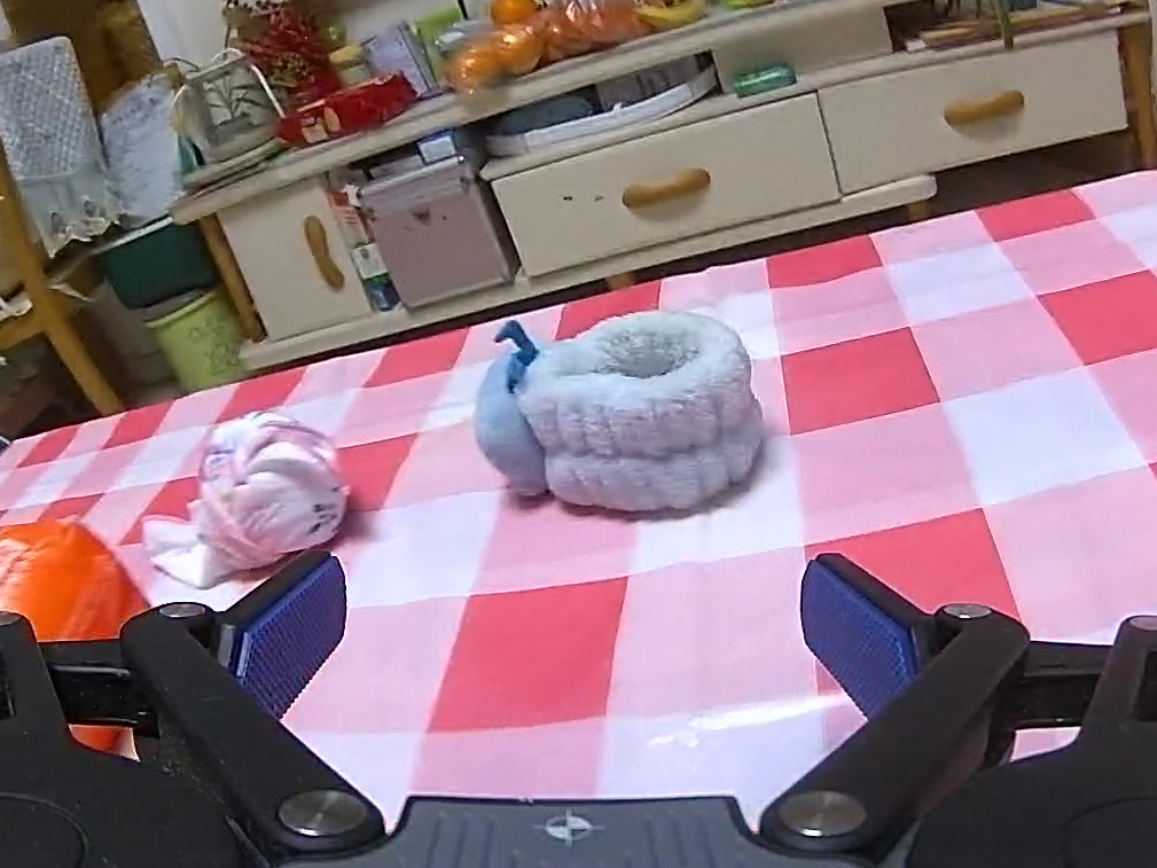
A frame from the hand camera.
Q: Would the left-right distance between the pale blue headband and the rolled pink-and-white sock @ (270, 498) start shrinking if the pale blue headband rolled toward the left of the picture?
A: Yes.
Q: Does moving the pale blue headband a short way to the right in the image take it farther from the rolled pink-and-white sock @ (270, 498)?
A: Yes.
